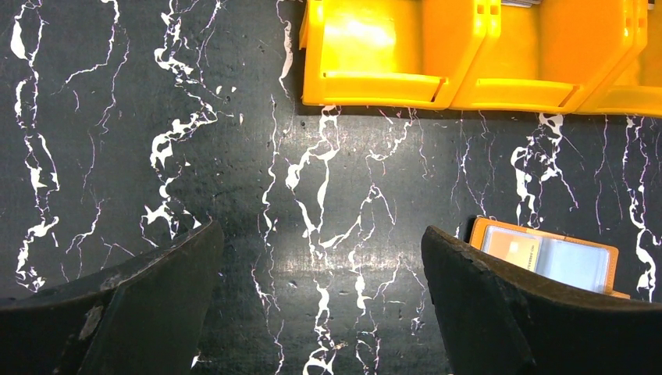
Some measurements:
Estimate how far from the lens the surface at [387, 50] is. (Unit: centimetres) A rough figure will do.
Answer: about 29 cm
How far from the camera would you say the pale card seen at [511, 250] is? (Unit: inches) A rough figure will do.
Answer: about 12 in
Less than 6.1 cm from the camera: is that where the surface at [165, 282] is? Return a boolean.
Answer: false
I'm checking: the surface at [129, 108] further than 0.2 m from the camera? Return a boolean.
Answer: true
